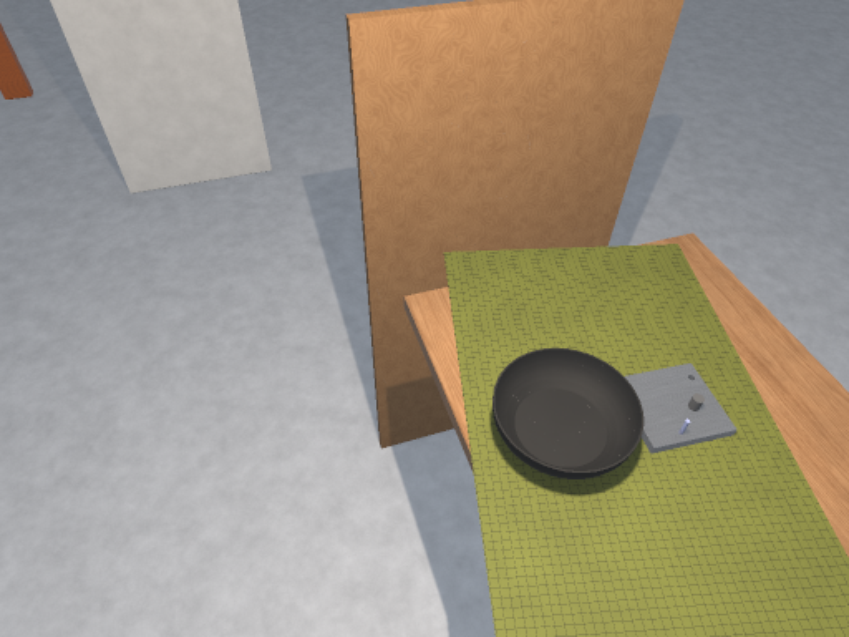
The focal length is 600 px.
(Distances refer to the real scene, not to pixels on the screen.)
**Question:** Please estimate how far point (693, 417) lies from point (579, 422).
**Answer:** Approximately 6 inches.

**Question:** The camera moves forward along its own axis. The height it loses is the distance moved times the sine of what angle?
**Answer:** Approximately 47°.

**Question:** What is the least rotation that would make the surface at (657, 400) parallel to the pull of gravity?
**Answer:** Approximately 90°.

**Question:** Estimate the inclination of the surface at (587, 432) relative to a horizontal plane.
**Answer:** Approximately 0°.

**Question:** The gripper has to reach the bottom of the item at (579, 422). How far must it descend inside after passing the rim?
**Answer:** Approximately 2 inches.

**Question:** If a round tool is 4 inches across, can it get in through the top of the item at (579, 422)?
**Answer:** Yep.

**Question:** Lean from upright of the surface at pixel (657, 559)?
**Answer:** Approximately 90°.

